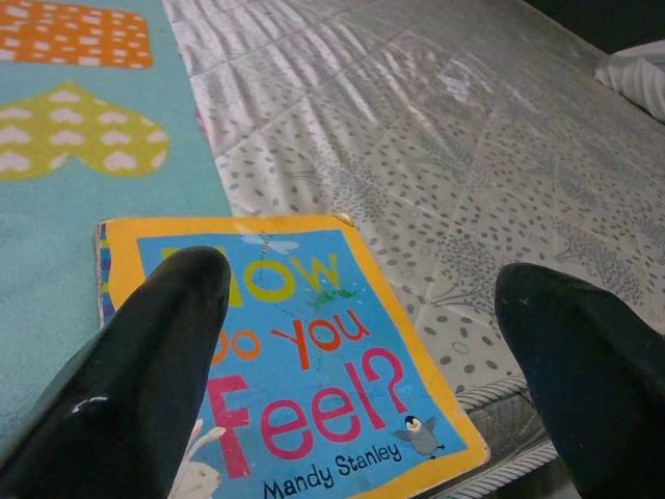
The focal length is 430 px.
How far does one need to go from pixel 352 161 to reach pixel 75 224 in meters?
0.227

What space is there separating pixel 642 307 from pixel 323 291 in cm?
29.3

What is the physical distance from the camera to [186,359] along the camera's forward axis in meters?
0.076

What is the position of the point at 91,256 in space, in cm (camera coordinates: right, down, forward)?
(-13.1, 0.3, 22.2)

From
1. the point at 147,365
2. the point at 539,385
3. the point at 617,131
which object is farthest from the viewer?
the point at 617,131

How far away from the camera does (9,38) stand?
35.6cm

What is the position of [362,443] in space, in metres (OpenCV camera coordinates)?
(0.011, 0.088, 0.191)

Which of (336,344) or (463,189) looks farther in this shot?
(463,189)

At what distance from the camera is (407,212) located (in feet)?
1.157

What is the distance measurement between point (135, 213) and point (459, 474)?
230 millimetres

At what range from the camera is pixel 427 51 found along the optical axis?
2.252 ft

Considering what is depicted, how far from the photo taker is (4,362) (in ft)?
0.562

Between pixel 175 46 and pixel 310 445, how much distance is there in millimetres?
419

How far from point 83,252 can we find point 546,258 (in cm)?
34.8

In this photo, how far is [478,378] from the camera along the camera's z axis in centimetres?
25.5

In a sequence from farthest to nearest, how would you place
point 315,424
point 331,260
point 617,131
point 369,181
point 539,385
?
point 617,131 > point 369,181 > point 331,260 > point 315,424 > point 539,385

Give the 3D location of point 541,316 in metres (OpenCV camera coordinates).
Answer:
(0.040, 0.013, 0.083)

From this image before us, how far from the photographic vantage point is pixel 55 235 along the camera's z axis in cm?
22.6

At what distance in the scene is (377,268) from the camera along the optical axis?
28.3 cm

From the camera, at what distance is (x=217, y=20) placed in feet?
1.697

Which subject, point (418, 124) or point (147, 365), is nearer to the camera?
point (147, 365)

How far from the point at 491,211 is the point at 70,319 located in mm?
342
